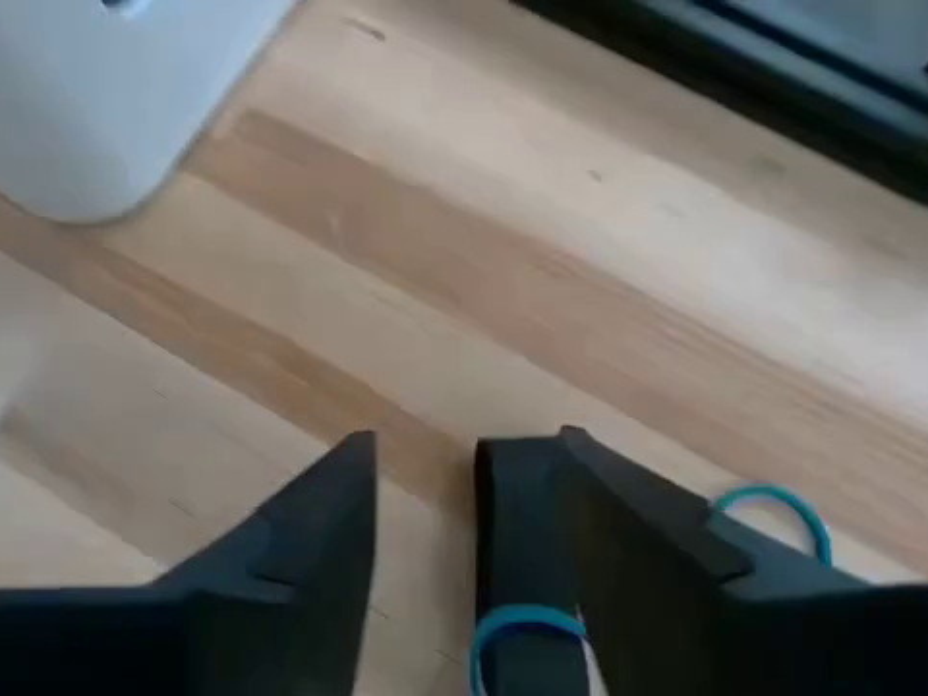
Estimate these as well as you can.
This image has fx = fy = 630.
<question>The opaque white plastic basket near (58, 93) — how far ahead of the fingertips along the approach axis, in m?</question>
<answer>about 0.033 meters</answer>
<question>which direction should the robot hand go, and how much, to face the opaque white plastic basket straight on
I need it in m.</question>
<answer>left: 0.078 meters, up: 0.060 meters</answer>
